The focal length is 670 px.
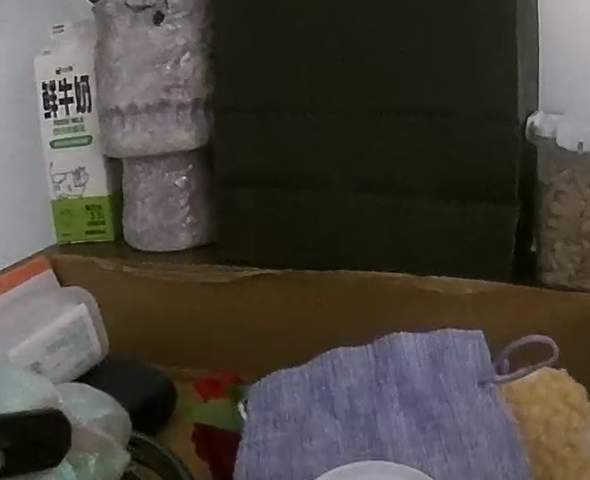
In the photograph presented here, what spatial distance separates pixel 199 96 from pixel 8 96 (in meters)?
0.389

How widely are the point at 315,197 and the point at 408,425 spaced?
343 mm

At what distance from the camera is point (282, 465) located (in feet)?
0.667

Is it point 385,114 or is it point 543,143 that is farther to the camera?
point 385,114

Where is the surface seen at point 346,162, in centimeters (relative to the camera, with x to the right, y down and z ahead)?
(3.9, -6.1, 51.5)

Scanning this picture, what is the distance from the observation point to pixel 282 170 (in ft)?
1.782

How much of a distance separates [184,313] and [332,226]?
205 mm

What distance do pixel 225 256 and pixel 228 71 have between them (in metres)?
0.163

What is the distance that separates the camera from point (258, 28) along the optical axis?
0.522 metres

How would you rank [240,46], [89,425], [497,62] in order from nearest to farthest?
[89,425] → [497,62] → [240,46]

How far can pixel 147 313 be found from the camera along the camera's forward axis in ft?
1.202

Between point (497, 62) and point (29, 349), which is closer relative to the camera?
point (29, 349)

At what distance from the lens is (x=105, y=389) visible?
0.307 metres

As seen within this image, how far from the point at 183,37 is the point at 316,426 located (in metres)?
0.438

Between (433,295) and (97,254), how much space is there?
427mm

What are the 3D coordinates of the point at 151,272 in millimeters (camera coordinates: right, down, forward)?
(-79, 16, 360)

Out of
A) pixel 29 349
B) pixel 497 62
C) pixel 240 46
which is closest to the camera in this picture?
pixel 29 349

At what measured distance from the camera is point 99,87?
1.968 ft

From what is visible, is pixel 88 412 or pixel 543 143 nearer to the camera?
pixel 88 412

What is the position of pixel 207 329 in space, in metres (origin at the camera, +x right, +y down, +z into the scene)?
(-0.047, 0.047, 0.353)

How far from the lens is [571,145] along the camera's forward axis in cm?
42.9

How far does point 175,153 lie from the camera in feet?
1.969

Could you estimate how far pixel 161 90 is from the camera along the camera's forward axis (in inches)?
22.52
